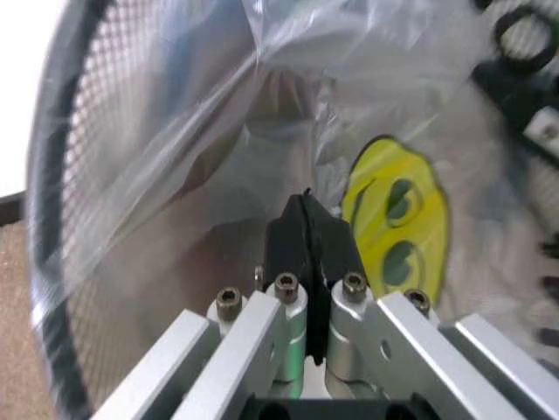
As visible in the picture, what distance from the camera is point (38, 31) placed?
0.346 meters

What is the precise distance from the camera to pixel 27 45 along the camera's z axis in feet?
1.162

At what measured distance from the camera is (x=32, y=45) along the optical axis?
0.355 meters

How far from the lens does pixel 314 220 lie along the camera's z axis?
0.119m

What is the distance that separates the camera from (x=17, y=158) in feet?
1.484
